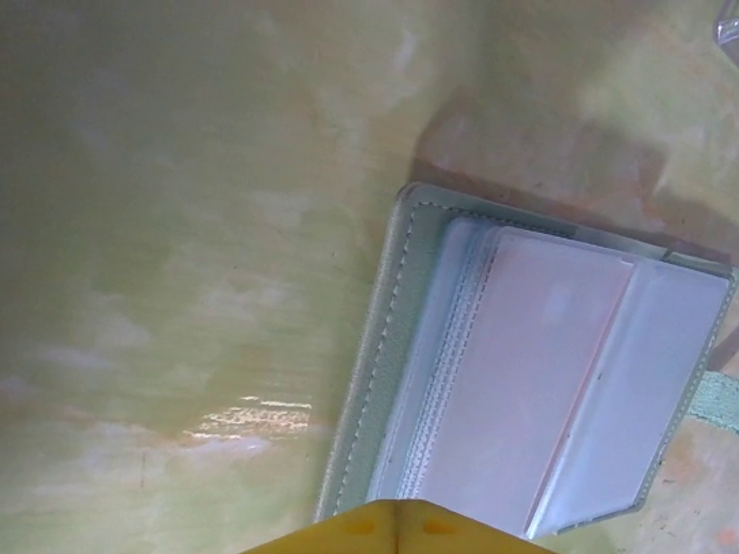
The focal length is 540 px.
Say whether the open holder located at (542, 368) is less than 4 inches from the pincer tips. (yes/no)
yes
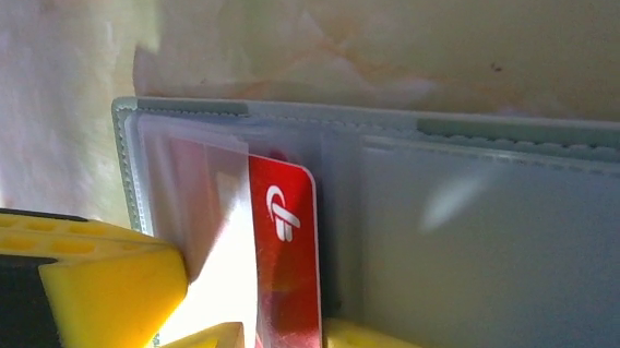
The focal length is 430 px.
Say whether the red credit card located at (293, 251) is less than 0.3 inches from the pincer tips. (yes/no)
no
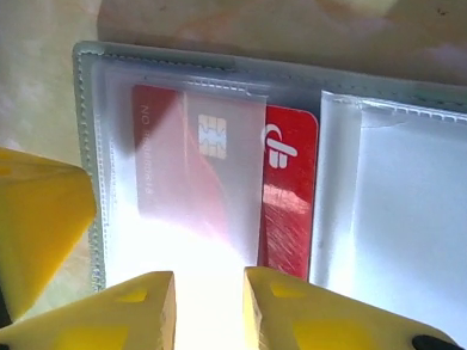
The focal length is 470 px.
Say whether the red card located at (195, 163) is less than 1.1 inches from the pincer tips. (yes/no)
no
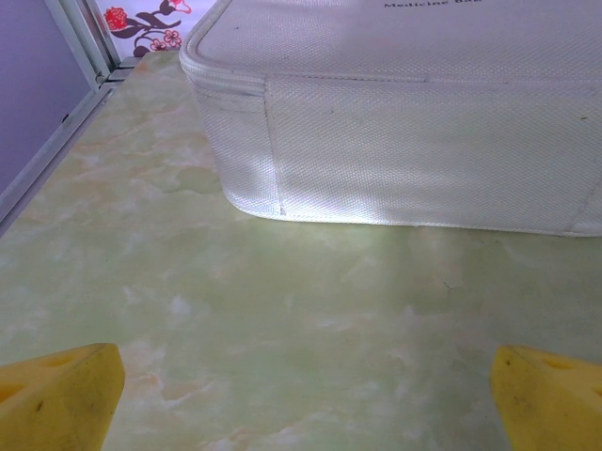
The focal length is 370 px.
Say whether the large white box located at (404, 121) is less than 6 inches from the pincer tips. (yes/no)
yes
